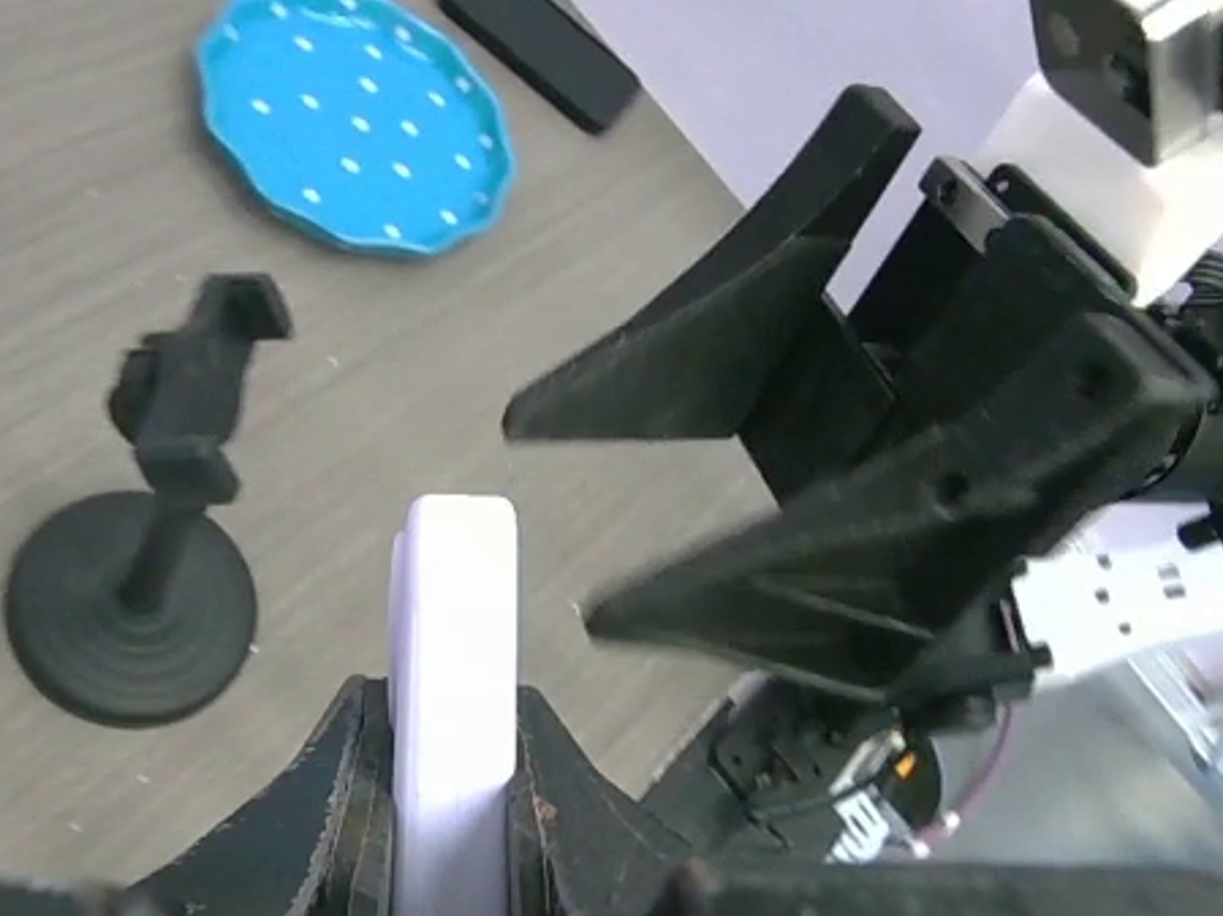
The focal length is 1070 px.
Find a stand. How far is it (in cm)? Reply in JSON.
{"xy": [131, 591], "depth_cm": 46.6}
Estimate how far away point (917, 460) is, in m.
0.222
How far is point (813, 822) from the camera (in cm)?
61.3
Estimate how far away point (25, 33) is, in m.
0.583
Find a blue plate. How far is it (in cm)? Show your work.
Location: (354, 118)
Edges: (216, 23), (496, 219)
Size in pixels = √((496 - 216)² + (219 - 23)²) = 342 px
Real size ≈ 19.8 cm
Depth = focal length · real size / size in pixels = 1070 · 19.8 / 342 = 61.9 cm
